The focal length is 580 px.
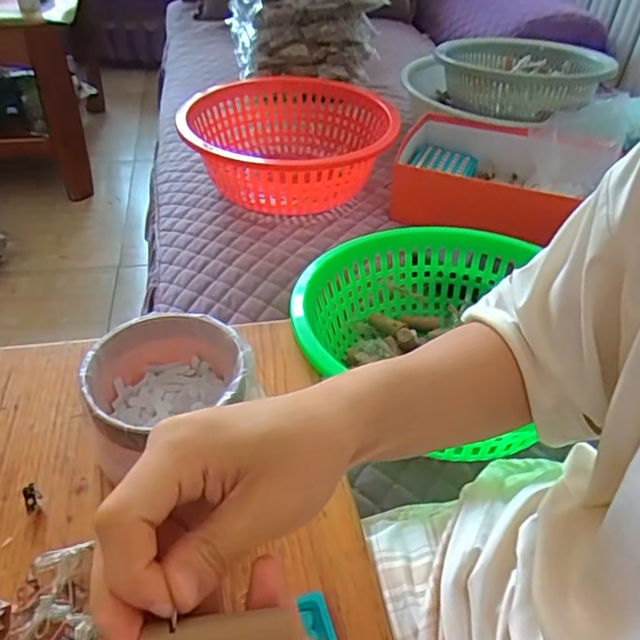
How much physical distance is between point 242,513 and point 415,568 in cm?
25.9

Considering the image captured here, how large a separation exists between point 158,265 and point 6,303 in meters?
0.730

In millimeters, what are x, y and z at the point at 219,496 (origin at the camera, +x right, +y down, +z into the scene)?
(-36, 63, 207)

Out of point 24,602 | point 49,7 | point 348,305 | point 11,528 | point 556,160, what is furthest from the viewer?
point 49,7

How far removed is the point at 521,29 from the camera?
126.0cm

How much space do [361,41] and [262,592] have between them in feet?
3.549

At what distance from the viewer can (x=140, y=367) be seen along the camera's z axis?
47.4 cm

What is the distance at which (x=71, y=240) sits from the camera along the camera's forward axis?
149.5cm

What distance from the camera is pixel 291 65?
1.100 meters

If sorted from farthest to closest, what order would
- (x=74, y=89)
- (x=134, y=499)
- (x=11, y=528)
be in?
(x=74, y=89) → (x=11, y=528) → (x=134, y=499)

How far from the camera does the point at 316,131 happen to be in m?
0.977

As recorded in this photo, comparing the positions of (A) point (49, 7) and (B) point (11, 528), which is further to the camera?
(A) point (49, 7)

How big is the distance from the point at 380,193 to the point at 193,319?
1.760ft

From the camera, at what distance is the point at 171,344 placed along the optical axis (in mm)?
471

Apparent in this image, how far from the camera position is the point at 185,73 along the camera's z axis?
131.5 centimetres

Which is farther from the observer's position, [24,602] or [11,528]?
[11,528]

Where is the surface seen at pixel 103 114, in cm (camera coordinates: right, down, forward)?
(-73.3, -69.5, 194.8)

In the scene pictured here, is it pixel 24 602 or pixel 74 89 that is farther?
pixel 74 89

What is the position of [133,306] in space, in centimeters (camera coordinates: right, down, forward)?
(-45.3, -3.3, 139.8)

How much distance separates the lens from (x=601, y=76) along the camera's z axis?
33.82 inches

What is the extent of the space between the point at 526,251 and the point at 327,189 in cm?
28.0

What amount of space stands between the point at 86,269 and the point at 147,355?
1074 mm

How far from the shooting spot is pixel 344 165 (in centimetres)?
76.7
